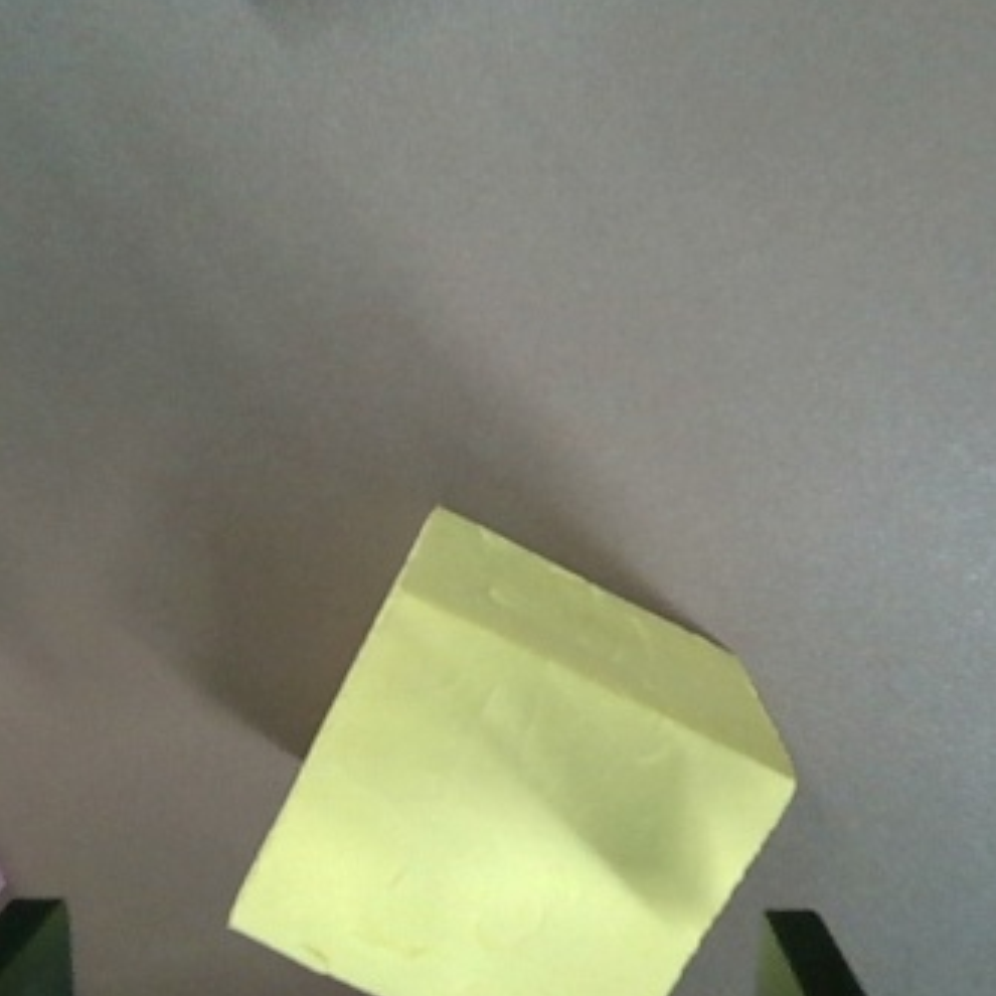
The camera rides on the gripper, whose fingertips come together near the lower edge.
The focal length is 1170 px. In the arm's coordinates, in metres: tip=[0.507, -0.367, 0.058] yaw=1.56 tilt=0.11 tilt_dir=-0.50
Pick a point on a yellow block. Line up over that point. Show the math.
Yellow block: at (511, 831)
Where the gripper would land: (421, 942)
Offset right in the image ≈ 0.014 m
Offset up in the image ≈ 0.018 m
Image right, in the arm's axes = (cos(yaw), sin(yaw)) = (cos(1.56), sin(1.56)) = (0.011, 1.000)
Image up, in the arm's axes = (-sin(yaw), cos(yaw)) = (-1.000, 0.011)
Move = offset right · image right + offset up · image up = 0.014 · (0.011, 1.000) + 0.018 · (-1.000, 0.011) = (-0.018, 0.014) m
New position = tip + move = (0.507, -0.367) + (-0.018, 0.014) = (0.489, -0.353) m
Distance to move = √((-0.018)² + 0.014²) = 0.023 m
Lined up to begin with (within 0.02 m)? 0.023 ≥ 0.02, so no
